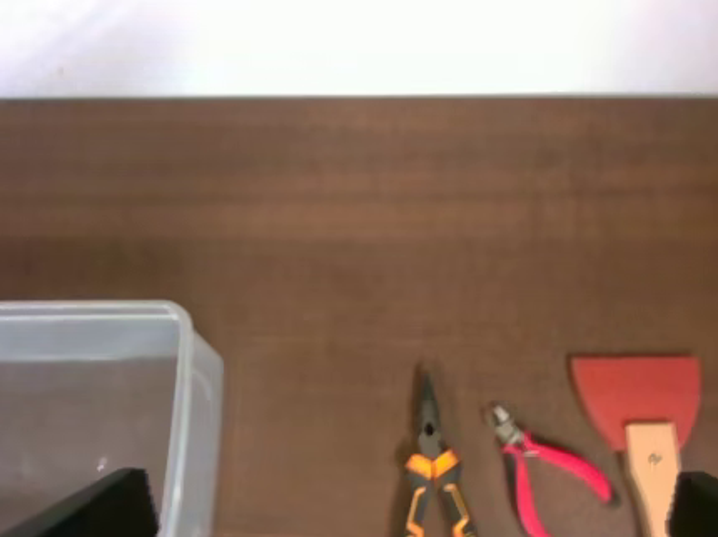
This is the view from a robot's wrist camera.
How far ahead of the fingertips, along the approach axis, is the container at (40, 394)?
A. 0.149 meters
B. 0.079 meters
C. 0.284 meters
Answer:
C. 0.284 meters
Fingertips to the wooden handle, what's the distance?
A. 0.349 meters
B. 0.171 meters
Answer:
A. 0.349 meters
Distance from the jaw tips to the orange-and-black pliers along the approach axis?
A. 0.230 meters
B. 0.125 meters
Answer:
A. 0.230 meters
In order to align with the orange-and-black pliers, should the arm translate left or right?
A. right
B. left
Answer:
A. right
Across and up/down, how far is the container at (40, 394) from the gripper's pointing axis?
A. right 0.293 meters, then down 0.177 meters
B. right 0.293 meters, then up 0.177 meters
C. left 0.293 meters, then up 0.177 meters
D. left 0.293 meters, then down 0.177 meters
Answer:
D. left 0.293 meters, then down 0.177 meters
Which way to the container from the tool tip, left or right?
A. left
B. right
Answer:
A. left
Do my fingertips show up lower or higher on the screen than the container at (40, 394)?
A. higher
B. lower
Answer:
B. lower
